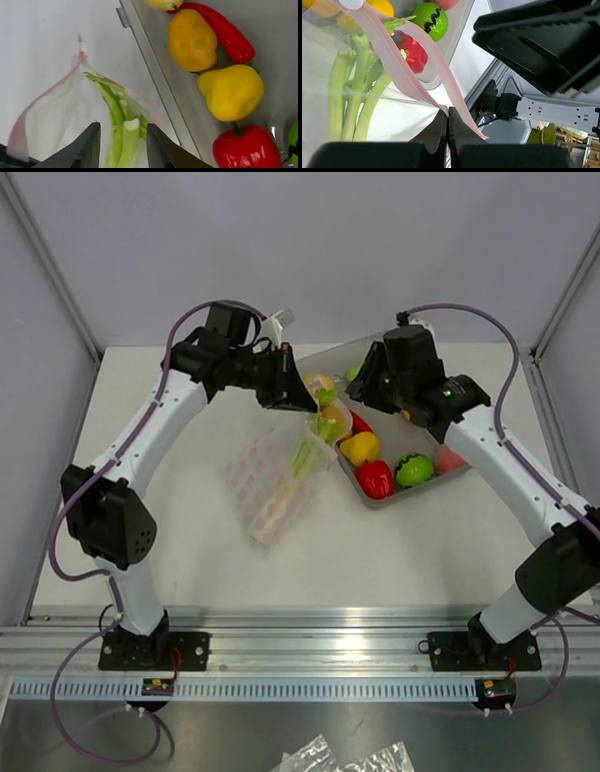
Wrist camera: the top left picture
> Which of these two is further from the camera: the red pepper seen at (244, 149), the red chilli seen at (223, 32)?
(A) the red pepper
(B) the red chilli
(B) the red chilli
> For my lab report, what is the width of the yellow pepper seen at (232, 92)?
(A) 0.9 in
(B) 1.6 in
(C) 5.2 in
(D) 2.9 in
(D) 2.9 in
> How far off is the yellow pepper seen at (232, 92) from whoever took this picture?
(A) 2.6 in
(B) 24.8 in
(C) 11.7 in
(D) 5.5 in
(C) 11.7 in
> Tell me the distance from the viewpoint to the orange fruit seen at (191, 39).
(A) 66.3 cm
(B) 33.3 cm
(B) 33.3 cm
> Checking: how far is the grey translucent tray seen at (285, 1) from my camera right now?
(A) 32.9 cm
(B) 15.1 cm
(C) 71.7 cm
(A) 32.9 cm
